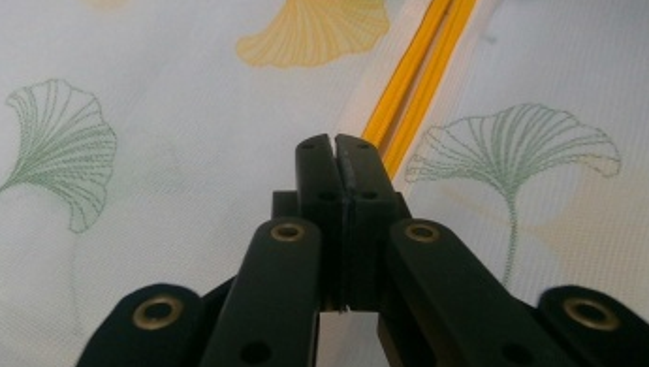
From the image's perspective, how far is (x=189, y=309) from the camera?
60mm

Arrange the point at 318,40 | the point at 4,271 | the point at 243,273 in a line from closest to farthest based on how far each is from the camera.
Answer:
the point at 243,273 < the point at 4,271 < the point at 318,40

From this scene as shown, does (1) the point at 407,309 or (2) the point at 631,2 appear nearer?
(1) the point at 407,309

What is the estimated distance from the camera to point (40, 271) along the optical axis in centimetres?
10.9

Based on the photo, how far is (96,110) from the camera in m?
0.126

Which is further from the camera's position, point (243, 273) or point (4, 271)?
point (4, 271)

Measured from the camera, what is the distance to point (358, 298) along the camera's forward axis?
8.3 cm

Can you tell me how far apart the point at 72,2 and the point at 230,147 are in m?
0.084

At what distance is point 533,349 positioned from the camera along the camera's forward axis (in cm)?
5.2

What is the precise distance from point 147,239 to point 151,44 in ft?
0.222

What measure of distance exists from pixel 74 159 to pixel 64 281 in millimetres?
37

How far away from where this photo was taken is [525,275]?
0.114 m

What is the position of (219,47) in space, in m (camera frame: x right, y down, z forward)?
(-0.035, -0.045, 0.135)

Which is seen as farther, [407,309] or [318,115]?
[318,115]

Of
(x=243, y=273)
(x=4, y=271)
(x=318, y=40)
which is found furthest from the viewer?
(x=318, y=40)

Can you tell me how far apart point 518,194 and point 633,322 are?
66mm

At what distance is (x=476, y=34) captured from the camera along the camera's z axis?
139 mm

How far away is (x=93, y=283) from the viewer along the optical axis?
0.109 meters

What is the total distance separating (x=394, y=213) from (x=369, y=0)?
94 mm

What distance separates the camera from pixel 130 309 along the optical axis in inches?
2.33

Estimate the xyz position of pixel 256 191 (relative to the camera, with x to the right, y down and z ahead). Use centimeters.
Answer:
(-2.0, 0.2, 11.8)

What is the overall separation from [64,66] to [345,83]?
94mm

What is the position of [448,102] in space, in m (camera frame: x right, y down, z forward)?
(0.039, -0.026, 0.131)
